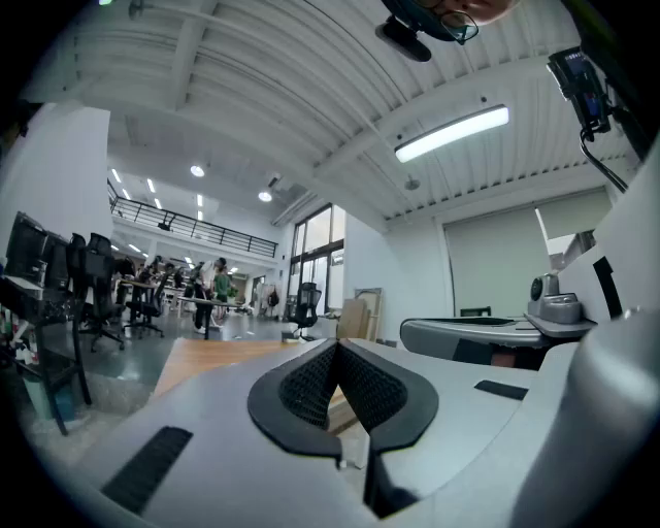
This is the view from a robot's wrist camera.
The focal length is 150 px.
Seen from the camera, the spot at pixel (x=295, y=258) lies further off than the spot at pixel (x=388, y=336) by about 3.58 m.
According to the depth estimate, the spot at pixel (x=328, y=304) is 4.54 m from the camera.
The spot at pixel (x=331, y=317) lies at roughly 3.40 m from the camera.
